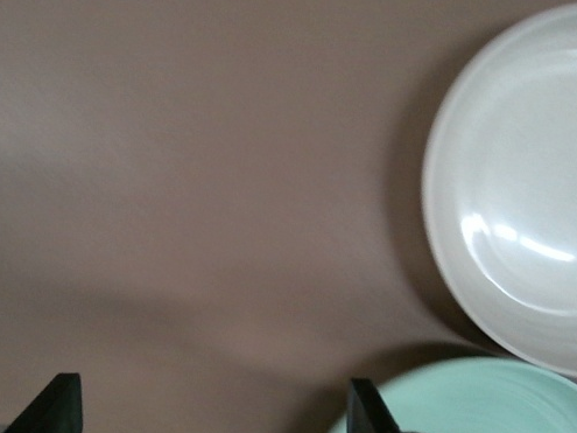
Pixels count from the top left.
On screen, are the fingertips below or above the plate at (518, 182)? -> below
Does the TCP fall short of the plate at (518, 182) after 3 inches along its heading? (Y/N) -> Y
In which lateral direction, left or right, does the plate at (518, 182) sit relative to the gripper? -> right
